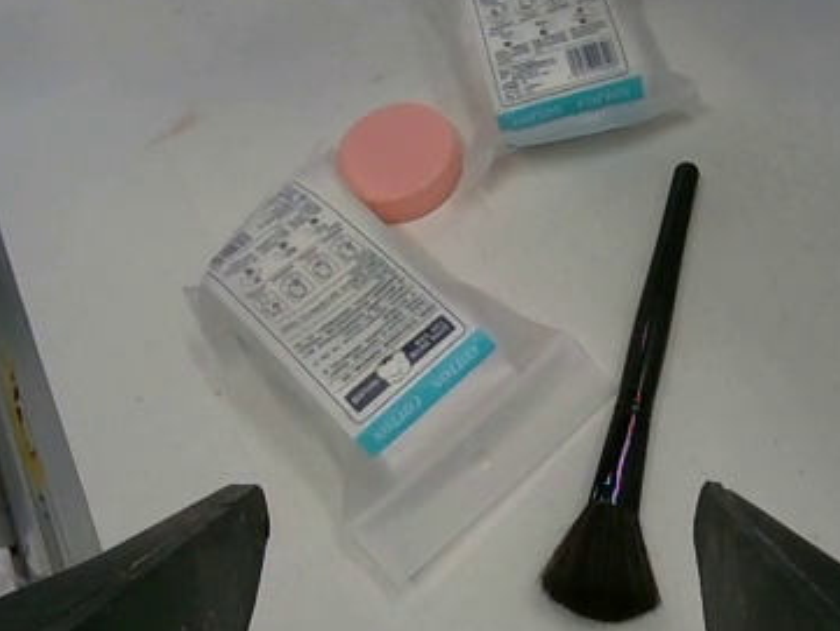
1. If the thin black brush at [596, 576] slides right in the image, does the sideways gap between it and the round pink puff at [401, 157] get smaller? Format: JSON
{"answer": "no"}
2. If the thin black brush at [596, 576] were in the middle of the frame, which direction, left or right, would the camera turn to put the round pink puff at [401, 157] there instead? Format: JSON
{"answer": "left"}
